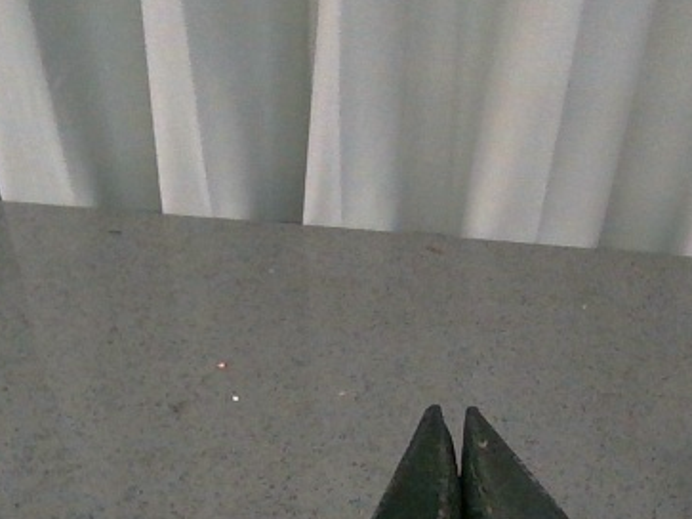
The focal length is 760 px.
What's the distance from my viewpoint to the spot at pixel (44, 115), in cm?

64.2

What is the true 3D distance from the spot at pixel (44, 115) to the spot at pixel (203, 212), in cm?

15.2

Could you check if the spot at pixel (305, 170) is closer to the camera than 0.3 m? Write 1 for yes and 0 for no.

0

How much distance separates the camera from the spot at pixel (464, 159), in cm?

63.7

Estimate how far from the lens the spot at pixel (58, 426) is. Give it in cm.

46.1

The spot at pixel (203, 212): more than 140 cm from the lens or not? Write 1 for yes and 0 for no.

0

